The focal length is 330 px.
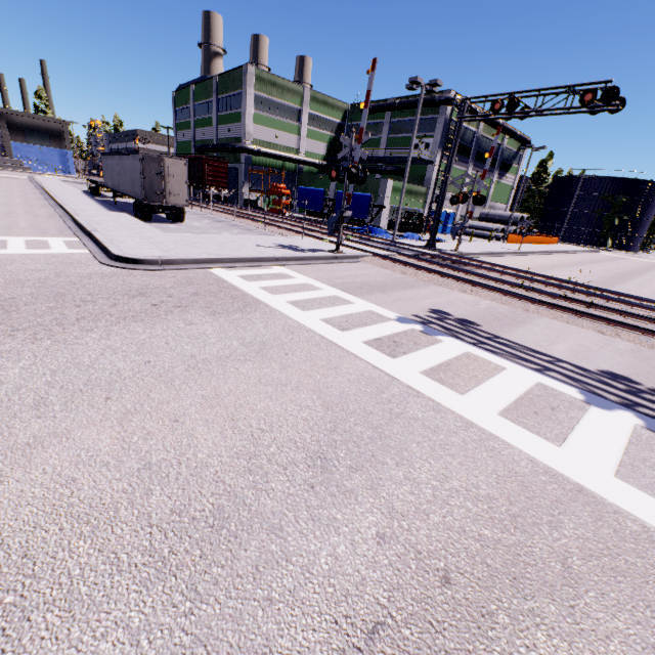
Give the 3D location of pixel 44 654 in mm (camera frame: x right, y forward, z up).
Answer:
(-1664, 1926, -1923)

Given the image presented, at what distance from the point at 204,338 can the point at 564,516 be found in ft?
18.6

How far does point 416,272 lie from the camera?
1426 centimetres

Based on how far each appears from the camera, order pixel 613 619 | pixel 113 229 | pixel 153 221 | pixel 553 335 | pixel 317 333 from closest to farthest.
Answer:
pixel 613 619, pixel 317 333, pixel 553 335, pixel 113 229, pixel 153 221

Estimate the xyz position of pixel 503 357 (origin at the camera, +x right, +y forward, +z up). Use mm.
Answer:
(3722, 6945, -640)

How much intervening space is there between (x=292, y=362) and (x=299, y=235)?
1596 cm

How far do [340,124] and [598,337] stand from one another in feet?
159

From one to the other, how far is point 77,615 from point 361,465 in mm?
2519

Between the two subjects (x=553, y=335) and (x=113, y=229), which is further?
(x=113, y=229)

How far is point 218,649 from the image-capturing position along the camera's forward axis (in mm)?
2041

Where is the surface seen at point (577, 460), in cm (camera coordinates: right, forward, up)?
(317, 415, -168)

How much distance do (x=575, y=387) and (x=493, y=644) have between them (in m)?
5.26

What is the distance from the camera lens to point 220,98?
139 feet

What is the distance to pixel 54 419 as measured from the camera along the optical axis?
369 cm

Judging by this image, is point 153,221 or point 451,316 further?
point 153,221

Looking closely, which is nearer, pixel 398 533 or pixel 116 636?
pixel 116 636

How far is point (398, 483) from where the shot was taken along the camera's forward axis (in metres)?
3.44

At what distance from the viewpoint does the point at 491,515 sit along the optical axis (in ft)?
10.6

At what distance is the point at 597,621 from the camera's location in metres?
2.45

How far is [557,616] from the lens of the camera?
245 centimetres

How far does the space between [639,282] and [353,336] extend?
24758mm

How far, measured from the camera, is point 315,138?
148ft

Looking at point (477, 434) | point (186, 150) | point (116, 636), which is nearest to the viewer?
point (116, 636)
